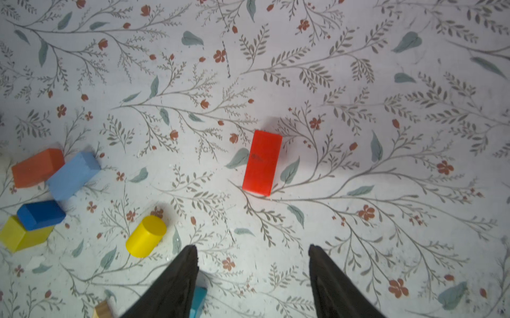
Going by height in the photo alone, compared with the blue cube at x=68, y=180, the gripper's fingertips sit lower.
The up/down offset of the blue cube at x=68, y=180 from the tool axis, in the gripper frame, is 41 mm down.
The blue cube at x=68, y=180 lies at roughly 225 mm from the camera.
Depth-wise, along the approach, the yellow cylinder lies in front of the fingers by 72 mm.
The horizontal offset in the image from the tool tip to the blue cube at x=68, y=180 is 232 mm to the left.
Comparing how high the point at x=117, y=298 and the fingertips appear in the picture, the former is lower.
